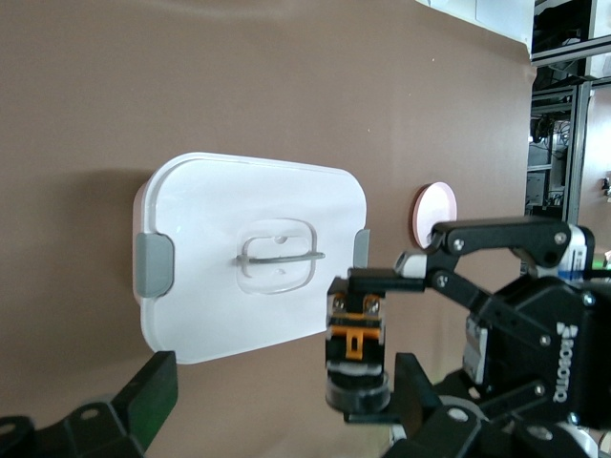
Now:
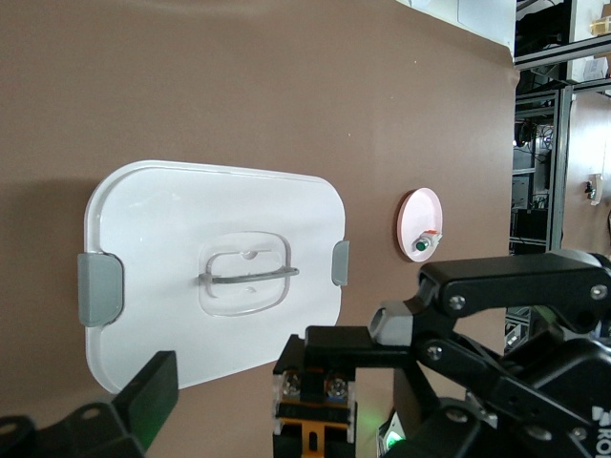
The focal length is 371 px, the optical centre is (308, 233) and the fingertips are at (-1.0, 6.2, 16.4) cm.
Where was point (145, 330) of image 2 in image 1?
[191, 303]
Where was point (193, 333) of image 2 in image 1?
[231, 308]
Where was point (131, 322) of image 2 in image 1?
[180, 295]
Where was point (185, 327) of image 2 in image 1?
[225, 303]
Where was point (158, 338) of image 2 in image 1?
[202, 311]
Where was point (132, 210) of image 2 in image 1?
[182, 196]
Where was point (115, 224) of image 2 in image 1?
[168, 209]
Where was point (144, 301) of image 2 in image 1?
[191, 277]
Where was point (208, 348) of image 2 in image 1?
[245, 322]
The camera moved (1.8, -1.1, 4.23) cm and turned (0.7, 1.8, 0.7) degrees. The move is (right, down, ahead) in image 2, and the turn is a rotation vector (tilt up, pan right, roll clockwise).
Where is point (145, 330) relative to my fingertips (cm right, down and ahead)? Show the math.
In image 1: (191, 303)
Lens distortion: small
With the camera's turn undone = (191, 303) rotated by (-0.7, -1.8, -0.7) degrees = (179, 310)
Shift in x = 179 - 145 = 34 px
Pixels from centre = 179 - 308 = -129 px
Depth = (focal length · move right - pixels from centre · move ahead) / shift = (371 · 1.8 - (-129) · 4.23) / 34 = (667.8 - (-545.67)) / 34 = 1213.47 / 34 = 35.7 cm
Right of the camera ≈ -15.8 cm
Down from the camera ≈ 9.4 cm
Offset = (right, down, depth) - fingertips = (-15.8, 9.4, 35.7) - (-1.0, 6.2, 16.4) = (-14.8, 3.2, 19.3) cm
Between the fingers? no
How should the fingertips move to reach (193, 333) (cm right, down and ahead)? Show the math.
In image 1: (231, 308)
Lens distortion: small
With the camera's turn undone = (231, 308) rotated by (-0.7, -1.8, -0.7) degrees = (220, 314)
Shift in x = 220 - 193 = 27 px
Pixels from centre = 220 - 308 = -88 px
Depth = (focal length · move right - pixels from centre · move ahead) / shift = (371 · 1.8 - (-88) · 4.23) / 27 = (667.8 - (-372.24)) / 27 = 1040.04 / 27 = 38.5 cm
Right of the camera = (x - centre x) · depth / focal length = (193 - 308) · 38.5 / 371 = -11.9 cm
Down from the camera = (y - centre y) · depth / focal length = (333 - 233) · 38.5 / 371 = 10.4 cm
Offset = (right, down, depth) - fingertips = (-11.9, 10.4, 38.5) - (-1.0, 6.2, 16.4) = (-10.9, 4.2, 22.1) cm
Between the fingers? no
